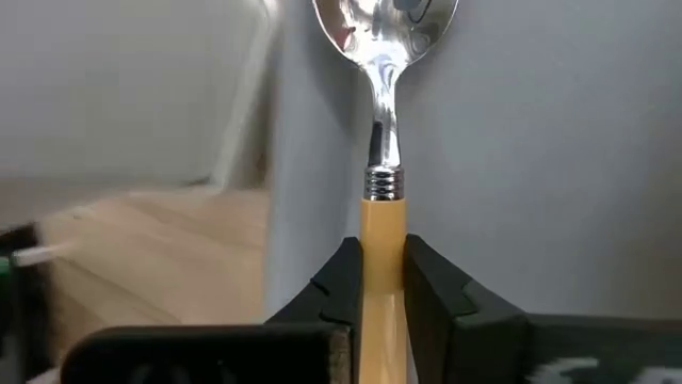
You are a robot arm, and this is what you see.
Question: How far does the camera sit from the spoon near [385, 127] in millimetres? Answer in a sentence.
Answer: Along the camera's viewing axis, the spoon near [385, 127] is 93 mm out.

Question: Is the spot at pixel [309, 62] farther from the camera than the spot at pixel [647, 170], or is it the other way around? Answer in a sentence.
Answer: Of the spot at pixel [309, 62] and the spot at pixel [647, 170], the more remote from the camera is the spot at pixel [309, 62].

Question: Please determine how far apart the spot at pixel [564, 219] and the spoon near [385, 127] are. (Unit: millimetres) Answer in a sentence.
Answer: In the real scene, the spot at pixel [564, 219] and the spoon near [385, 127] are separated by 55 mm, point to point.

